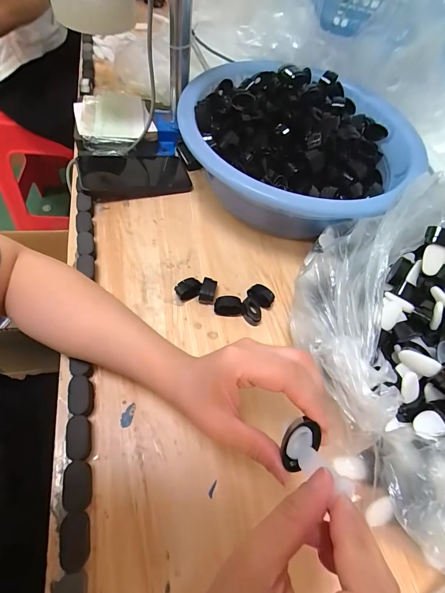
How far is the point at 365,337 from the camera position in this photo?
262mm

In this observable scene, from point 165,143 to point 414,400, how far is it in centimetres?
51.5

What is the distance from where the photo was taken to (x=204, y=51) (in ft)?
1.598

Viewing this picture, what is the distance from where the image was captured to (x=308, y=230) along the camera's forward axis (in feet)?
1.404

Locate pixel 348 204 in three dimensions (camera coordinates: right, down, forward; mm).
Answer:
(149, -109, 365)

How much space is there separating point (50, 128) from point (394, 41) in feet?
2.536

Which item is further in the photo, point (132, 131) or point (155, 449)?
point (132, 131)

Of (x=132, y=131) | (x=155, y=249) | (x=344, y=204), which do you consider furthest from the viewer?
(x=132, y=131)

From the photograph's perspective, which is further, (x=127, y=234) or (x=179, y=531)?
(x=127, y=234)

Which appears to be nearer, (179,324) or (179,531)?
(179,531)

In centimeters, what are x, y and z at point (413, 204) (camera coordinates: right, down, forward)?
(20.5, -9.9, 33.1)

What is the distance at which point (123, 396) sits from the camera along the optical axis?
0.313 m

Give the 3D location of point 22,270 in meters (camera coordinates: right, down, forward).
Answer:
(-0.185, -0.024, 0.285)

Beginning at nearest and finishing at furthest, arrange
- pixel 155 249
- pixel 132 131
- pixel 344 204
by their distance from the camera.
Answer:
pixel 344 204
pixel 155 249
pixel 132 131

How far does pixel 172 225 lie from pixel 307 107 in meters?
0.291

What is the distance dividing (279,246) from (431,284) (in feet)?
0.652

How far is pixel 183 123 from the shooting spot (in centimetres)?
40.0

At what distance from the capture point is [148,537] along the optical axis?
0.258 meters

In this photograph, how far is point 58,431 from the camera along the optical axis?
29.0 centimetres

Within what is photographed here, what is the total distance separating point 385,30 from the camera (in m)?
0.492

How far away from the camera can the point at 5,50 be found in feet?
2.086

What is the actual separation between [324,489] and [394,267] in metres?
0.297

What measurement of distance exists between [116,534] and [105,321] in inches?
6.99
